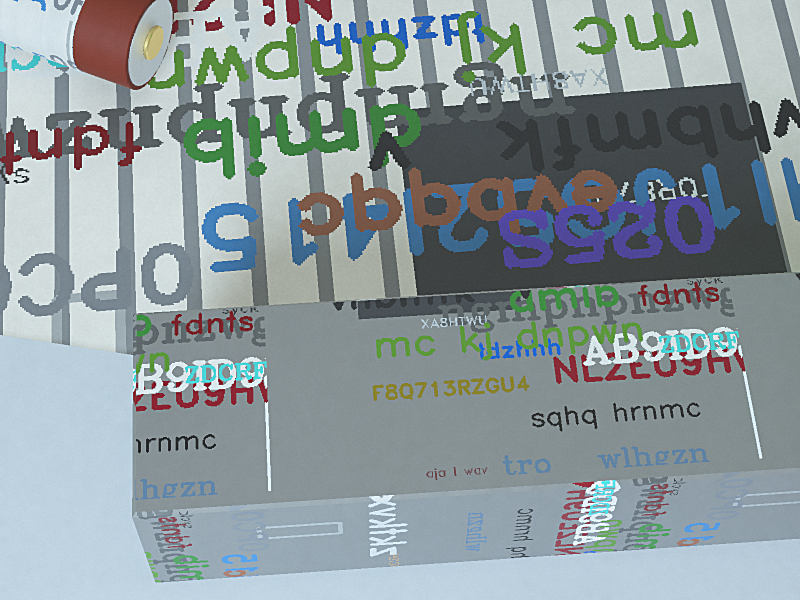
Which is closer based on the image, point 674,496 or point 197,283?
point 674,496

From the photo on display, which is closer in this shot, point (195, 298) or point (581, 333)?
point (581, 333)

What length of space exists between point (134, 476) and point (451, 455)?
65mm

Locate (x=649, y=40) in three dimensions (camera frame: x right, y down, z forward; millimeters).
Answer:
(66, -69, 450)

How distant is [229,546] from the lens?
0.359 meters

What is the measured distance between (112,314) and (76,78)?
72 mm

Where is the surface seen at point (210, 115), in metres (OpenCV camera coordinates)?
(-0.049, -0.048, 0.438)

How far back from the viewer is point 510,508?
0.352 m

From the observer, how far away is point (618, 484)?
1.133ft

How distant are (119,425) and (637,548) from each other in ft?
0.400

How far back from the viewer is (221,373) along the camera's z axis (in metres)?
0.357

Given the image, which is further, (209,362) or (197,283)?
(197,283)

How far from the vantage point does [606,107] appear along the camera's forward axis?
1.442ft

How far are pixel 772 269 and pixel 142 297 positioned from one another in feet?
0.504

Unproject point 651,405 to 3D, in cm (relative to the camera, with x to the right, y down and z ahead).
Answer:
(5.2, 2.2, 35.3)

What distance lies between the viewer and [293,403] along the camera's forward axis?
0.354m

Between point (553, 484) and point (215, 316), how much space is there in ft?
0.264

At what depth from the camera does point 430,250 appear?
0.418m

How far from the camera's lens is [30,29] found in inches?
16.89

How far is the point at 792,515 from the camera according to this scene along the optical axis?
0.367 metres

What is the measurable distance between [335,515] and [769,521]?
0.314 ft
